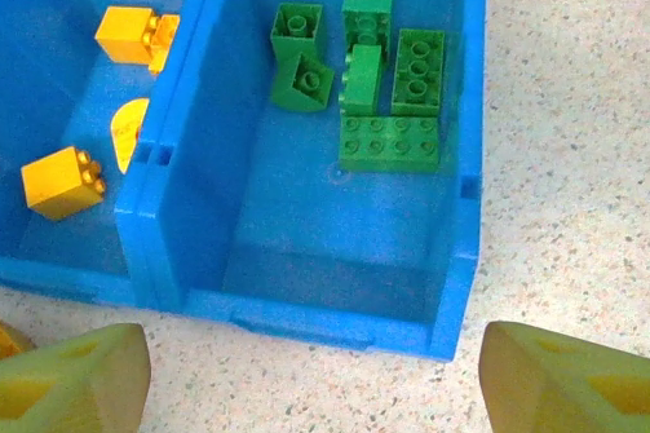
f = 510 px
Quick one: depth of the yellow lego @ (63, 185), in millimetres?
334mm
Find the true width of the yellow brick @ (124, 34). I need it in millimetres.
44mm
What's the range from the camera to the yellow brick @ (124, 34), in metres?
0.384m
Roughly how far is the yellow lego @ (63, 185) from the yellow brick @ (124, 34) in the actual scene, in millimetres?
125mm
